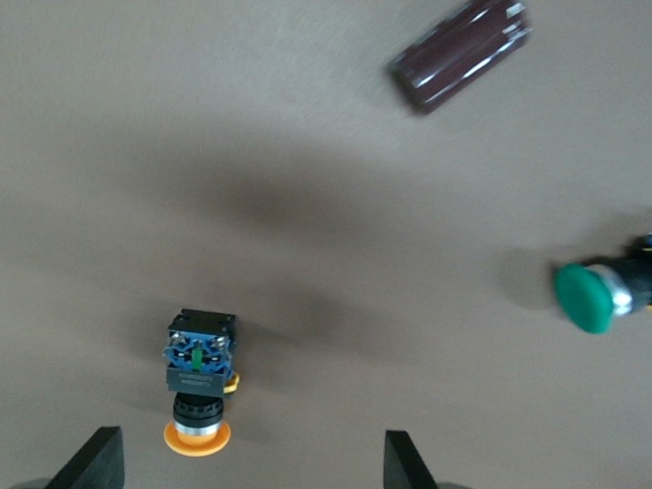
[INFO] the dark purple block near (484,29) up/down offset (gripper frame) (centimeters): up 16.1
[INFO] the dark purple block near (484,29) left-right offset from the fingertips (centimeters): right 9.5
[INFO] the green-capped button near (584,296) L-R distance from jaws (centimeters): right 16.4
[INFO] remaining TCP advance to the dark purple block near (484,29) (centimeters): 4.0
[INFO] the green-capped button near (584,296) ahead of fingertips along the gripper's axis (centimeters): 6.5
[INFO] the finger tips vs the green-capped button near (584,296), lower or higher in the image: lower
